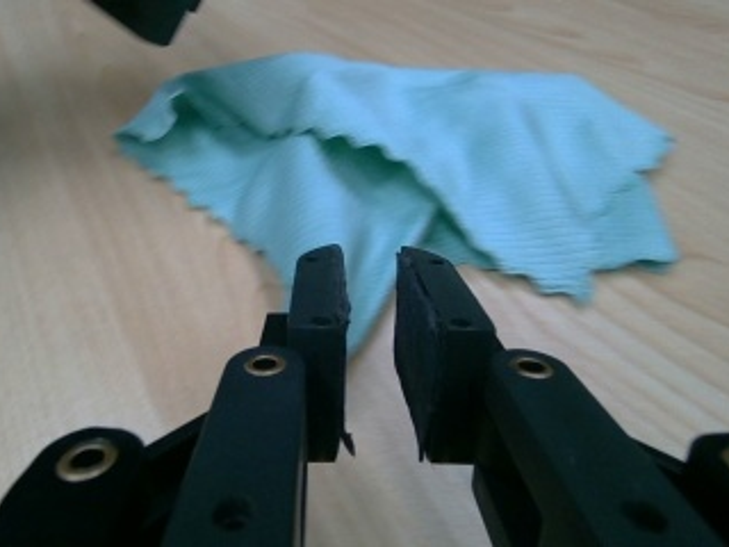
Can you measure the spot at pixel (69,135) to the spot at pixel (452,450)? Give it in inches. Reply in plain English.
Best guess: 9.5 inches.
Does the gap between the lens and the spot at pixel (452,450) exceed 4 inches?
no
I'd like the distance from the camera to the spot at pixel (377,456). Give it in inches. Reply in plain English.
I'd estimate 5.1 inches.
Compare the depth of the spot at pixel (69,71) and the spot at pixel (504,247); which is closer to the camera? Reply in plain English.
The spot at pixel (504,247).
